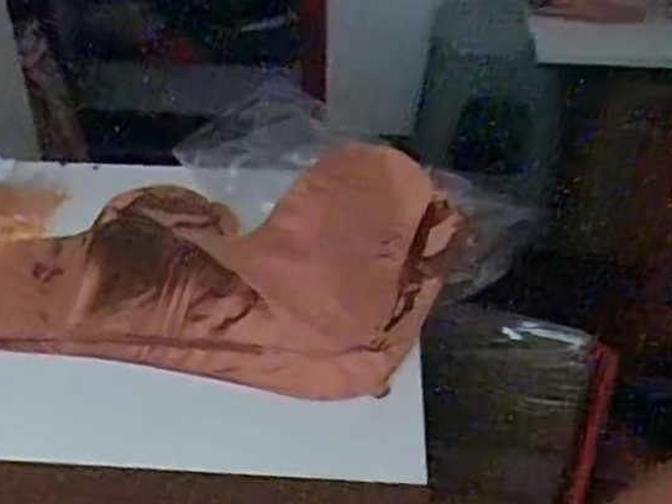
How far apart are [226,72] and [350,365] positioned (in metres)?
0.264

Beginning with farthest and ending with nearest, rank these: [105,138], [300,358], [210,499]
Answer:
[105,138]
[300,358]
[210,499]

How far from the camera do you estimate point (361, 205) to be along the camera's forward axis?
0.630 m

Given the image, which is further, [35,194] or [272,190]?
[272,190]

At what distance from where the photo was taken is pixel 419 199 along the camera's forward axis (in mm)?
633

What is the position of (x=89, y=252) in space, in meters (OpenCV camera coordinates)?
(-0.199, 0.001, 0.627)

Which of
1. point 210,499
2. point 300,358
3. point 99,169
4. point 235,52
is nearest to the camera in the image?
point 210,499

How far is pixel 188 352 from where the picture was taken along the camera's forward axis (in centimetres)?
52.8

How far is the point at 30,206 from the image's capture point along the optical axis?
0.628m

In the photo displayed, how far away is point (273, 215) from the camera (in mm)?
633

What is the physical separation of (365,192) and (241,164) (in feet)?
0.476

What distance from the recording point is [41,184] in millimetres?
662

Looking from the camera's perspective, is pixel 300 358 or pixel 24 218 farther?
pixel 24 218

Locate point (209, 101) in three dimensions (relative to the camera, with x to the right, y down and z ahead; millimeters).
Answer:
(-110, -130, 680)

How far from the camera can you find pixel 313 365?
0.531 m

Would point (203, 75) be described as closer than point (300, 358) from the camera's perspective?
No

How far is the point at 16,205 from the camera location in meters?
0.627

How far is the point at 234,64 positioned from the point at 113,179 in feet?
0.519

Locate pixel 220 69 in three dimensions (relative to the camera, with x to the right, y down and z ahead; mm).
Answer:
(-93, -147, 633)

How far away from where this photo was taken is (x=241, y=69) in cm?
63.1

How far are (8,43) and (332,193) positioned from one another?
1.182ft

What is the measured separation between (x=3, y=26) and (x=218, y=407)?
1.426 feet
